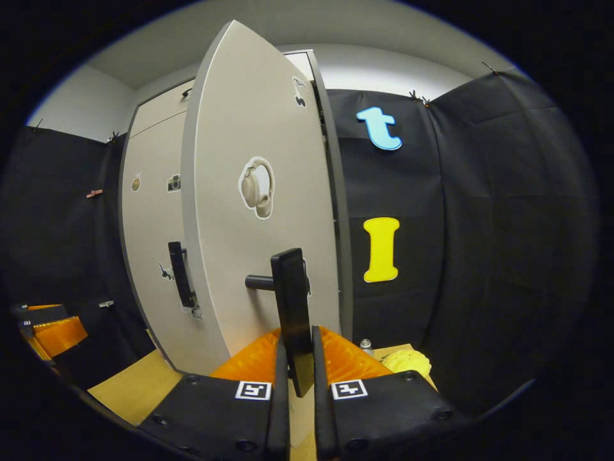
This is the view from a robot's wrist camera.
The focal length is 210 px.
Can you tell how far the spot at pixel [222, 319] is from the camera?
Roughly 97 millimetres

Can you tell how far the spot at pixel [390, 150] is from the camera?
Roughly 769 millimetres

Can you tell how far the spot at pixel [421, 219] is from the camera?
Roughly 780 millimetres

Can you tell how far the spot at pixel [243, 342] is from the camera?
Roughly 107 millimetres

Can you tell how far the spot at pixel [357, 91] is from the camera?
Roughly 789 millimetres

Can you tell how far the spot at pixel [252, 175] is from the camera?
Roughly 133 millimetres

